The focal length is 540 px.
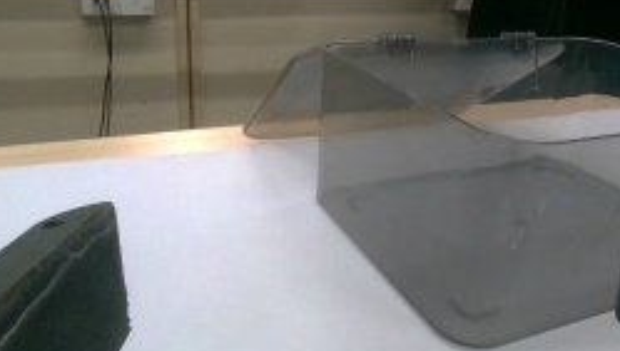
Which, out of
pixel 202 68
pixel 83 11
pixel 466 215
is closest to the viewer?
pixel 466 215

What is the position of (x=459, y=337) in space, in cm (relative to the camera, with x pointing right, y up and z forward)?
(6.5, -7.0, 23.2)

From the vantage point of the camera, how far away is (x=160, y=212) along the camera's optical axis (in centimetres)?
31.9

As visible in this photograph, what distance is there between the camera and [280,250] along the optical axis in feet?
0.96

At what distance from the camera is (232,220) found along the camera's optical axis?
0.32 m

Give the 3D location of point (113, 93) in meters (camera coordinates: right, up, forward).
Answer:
(-0.513, 0.214, 1.422)

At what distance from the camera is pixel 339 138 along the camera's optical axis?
0.30 meters

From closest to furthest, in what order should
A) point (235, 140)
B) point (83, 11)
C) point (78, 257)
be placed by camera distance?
point (78, 257), point (235, 140), point (83, 11)

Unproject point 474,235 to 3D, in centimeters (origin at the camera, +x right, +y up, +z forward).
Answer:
(6.5, -2.4, 21.1)

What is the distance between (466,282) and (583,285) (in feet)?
0.22

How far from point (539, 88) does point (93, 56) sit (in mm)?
1207

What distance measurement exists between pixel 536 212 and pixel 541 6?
140.5cm

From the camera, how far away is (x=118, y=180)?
1.158 ft

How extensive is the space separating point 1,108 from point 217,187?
3.962 ft

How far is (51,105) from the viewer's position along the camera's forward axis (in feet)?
4.49

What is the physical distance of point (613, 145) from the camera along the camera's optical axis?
0.21 metres

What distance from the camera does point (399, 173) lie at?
9.84 inches

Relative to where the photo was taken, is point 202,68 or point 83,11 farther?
point 202,68

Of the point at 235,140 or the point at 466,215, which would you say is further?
the point at 235,140

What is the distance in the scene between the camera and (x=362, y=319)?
24.5 centimetres

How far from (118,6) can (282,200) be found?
1.16 meters

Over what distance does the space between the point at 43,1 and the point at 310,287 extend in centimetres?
126.2

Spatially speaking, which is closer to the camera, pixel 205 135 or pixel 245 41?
pixel 205 135
